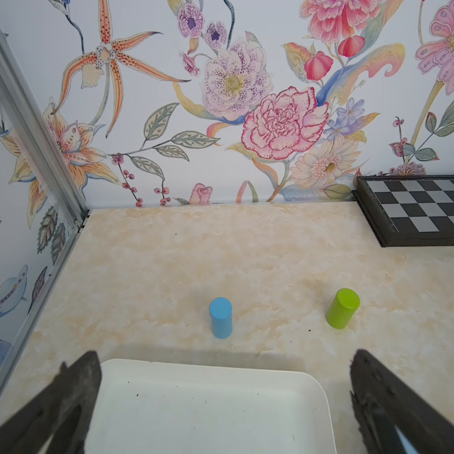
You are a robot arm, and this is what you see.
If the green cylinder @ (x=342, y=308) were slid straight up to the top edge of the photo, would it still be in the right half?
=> yes
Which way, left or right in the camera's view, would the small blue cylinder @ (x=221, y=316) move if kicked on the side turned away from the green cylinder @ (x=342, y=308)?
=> right
